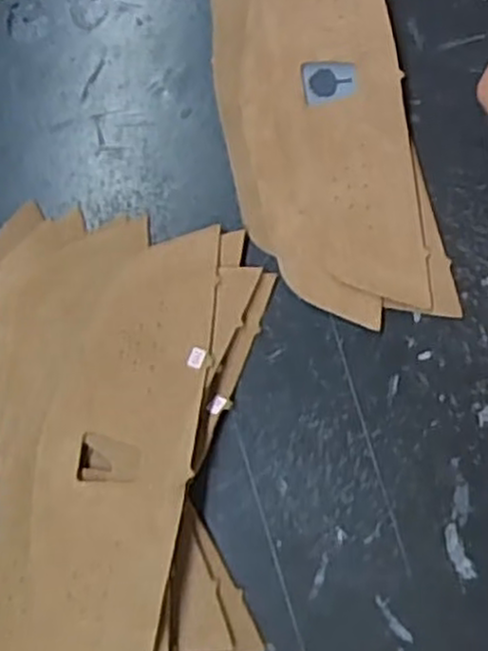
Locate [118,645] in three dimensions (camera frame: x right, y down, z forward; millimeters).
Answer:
(-43, 111, 286)

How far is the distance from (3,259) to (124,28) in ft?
0.37

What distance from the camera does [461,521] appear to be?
0.29 metres

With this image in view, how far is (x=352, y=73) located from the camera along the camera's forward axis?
0.973 ft

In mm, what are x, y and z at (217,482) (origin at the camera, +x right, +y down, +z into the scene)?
(-9, 60, 306)

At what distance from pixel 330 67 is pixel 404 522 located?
0.18 metres

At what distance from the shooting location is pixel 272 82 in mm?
299

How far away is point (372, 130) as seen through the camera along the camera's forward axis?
0.30m

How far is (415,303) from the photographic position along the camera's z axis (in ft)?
0.97

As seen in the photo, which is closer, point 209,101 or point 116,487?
point 116,487

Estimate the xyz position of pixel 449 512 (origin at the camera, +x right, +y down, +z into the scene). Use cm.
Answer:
(8.0, 7.2, 29.4)

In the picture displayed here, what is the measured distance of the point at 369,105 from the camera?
29.7cm

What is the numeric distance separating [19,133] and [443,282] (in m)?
0.19

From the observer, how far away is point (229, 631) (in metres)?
0.30

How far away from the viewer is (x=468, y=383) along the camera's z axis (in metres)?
0.30

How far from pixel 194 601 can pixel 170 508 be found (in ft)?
0.12

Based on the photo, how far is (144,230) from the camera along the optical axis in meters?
0.32

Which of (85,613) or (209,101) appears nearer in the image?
(85,613)

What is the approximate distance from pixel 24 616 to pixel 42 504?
3.9 cm

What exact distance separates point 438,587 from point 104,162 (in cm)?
21.6
